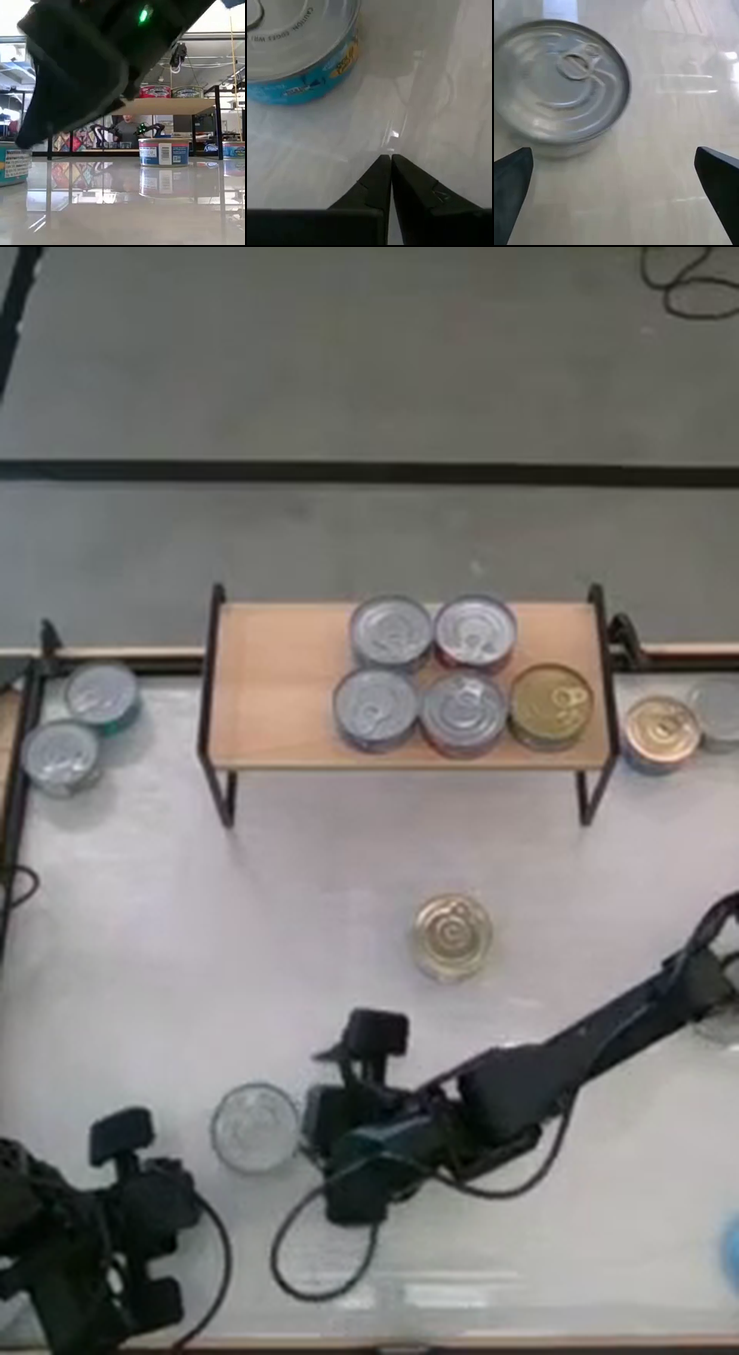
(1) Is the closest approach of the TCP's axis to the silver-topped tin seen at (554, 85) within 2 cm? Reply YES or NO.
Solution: NO
